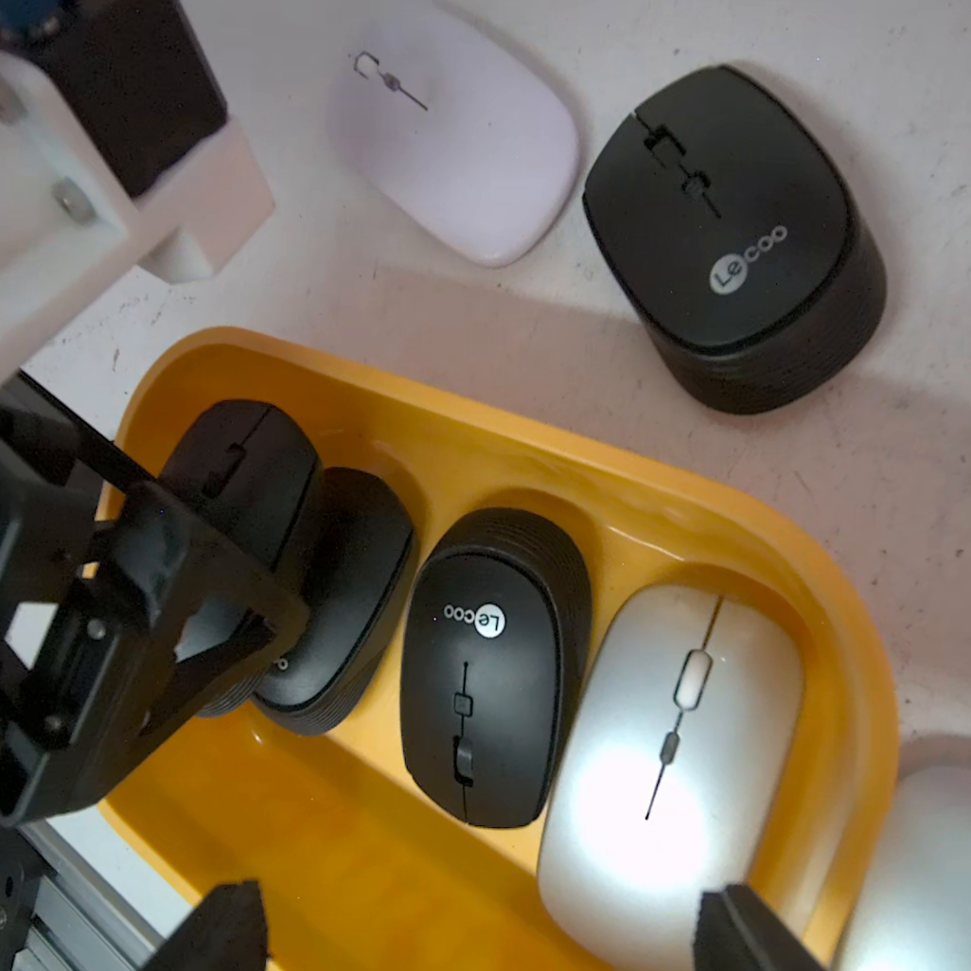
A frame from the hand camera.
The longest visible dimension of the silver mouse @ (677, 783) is 108 mm.
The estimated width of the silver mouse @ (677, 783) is 56 mm.
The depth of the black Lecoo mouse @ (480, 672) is 200 mm.
